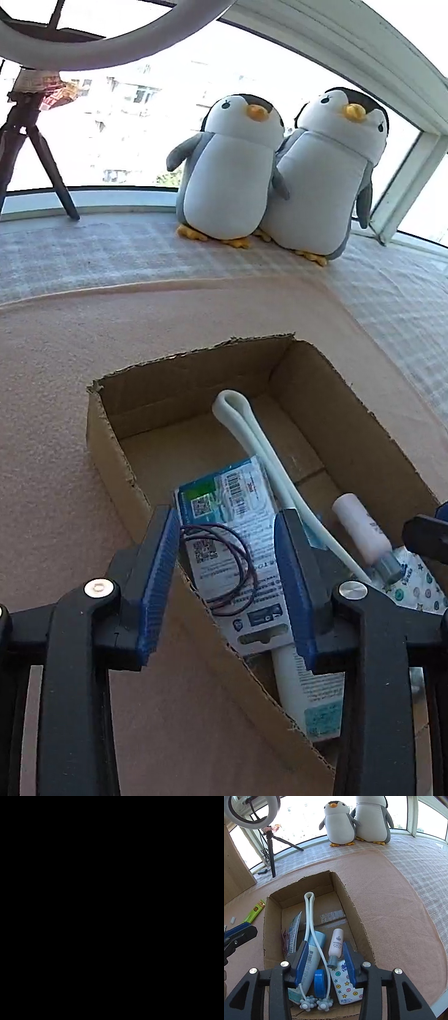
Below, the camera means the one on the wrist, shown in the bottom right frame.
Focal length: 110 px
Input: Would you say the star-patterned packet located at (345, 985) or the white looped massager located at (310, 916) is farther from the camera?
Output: white looped massager
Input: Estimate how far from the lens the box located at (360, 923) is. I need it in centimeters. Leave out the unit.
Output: 15.8
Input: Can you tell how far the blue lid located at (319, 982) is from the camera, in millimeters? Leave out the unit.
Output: 124
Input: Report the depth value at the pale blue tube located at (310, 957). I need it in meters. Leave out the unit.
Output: 0.164
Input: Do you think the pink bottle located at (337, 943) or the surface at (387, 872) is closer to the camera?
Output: pink bottle located at (337, 943)
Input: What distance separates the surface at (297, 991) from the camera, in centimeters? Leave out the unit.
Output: 13.1
